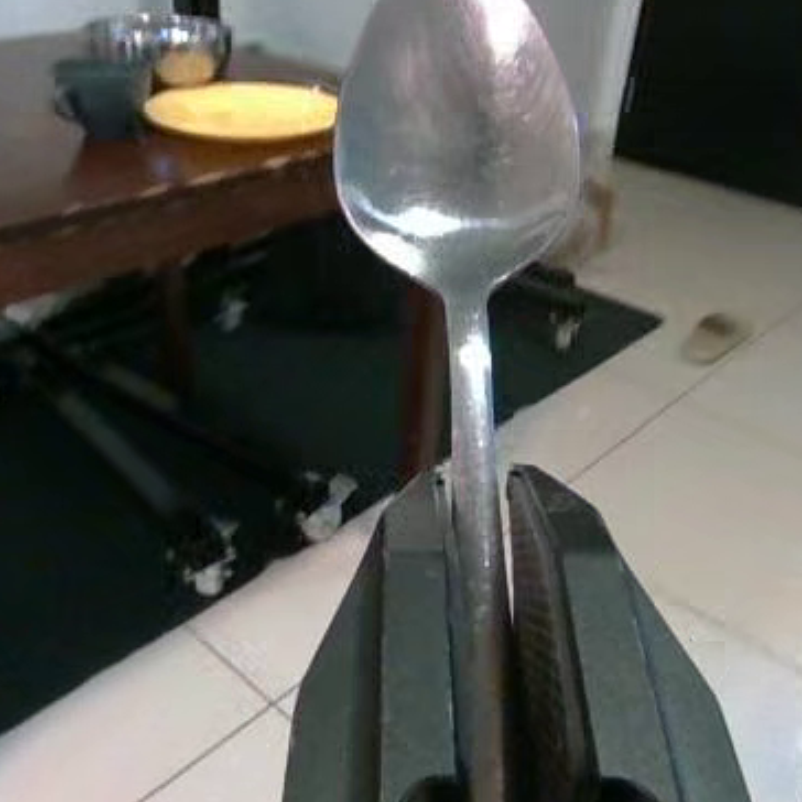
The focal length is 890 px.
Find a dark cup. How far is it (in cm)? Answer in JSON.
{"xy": [100, 95], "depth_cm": 81.3}
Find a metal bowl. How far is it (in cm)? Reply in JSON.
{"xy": [183, 47], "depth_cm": 94.4}
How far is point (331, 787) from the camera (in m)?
0.066
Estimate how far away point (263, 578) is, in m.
1.242
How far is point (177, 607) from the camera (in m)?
1.170
